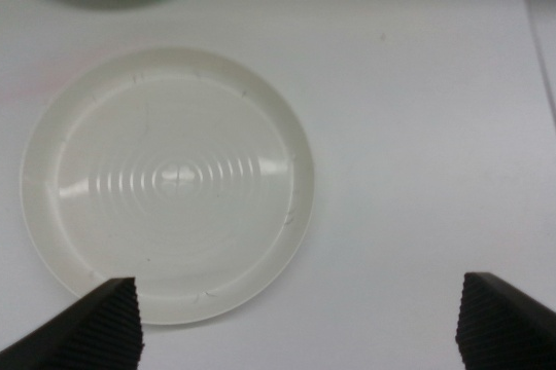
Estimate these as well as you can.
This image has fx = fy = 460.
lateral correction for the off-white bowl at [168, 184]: left
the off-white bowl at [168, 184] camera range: 30.9cm
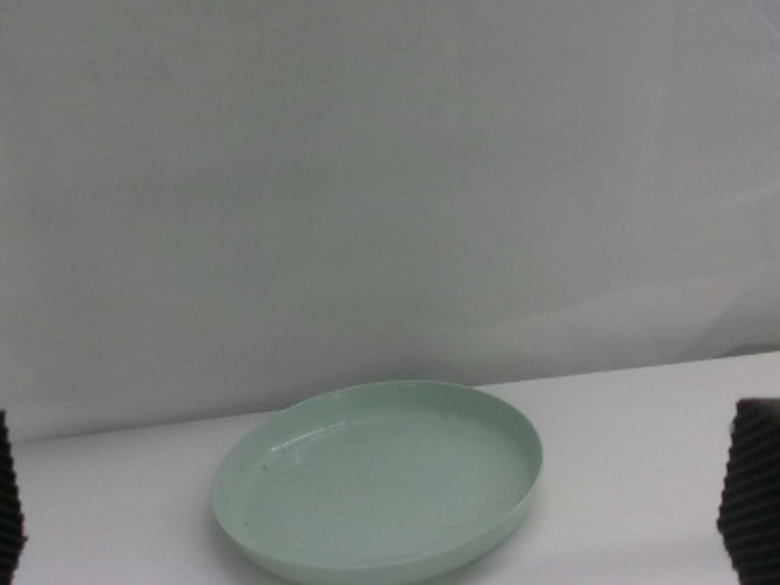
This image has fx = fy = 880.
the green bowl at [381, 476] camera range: 51.4cm
